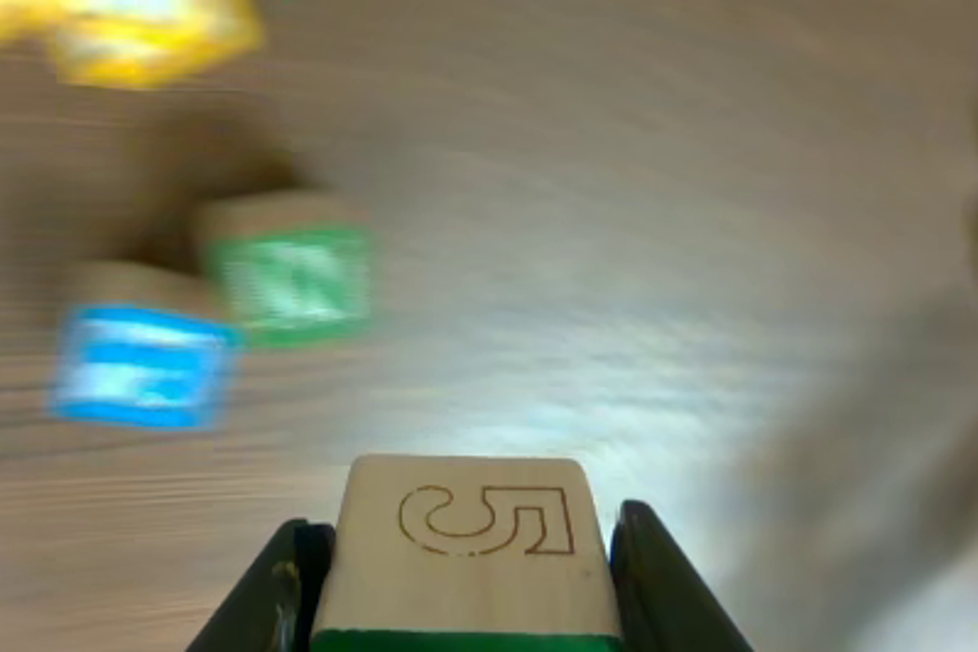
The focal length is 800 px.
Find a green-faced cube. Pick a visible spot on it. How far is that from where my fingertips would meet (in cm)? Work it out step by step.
Where the fingertips would meet: pixel (441, 562), depth ~ 9.5 cm
Green-faced cube: pixel (288, 241), depth ~ 19.3 cm
Forward = object depth - fingertip depth = 19.3 - 9.5 = 9.8 cm
Right of the fingertips ~ -3.8 cm
Down from the fingertips ~ -4.3 cm
Distance = sqrt(forward**2 + right**2 + down**2) = sqrt(9.8**2 + (-3.8)**2 + (-4.3)**2) = 11.4 cm
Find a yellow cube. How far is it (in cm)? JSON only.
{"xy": [150, 18], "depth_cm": 16.4}
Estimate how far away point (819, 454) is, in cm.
35.0
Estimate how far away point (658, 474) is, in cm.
31.6
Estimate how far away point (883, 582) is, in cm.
41.1
